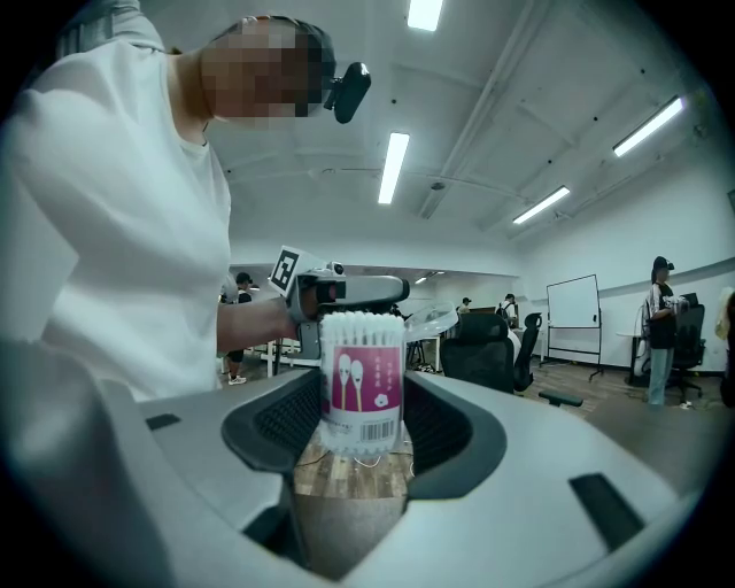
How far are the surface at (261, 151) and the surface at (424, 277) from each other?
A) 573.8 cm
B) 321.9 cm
A
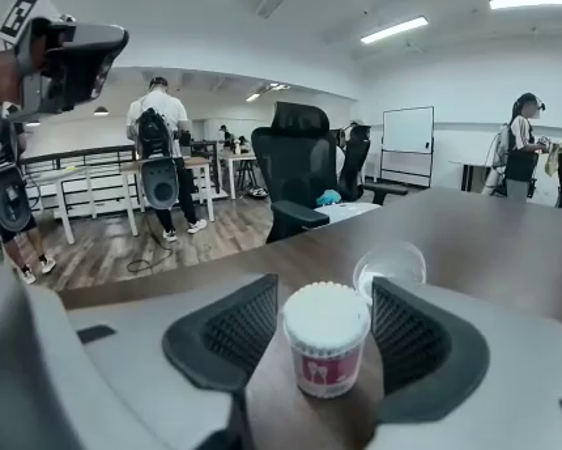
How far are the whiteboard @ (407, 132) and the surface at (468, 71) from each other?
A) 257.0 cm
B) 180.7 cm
B
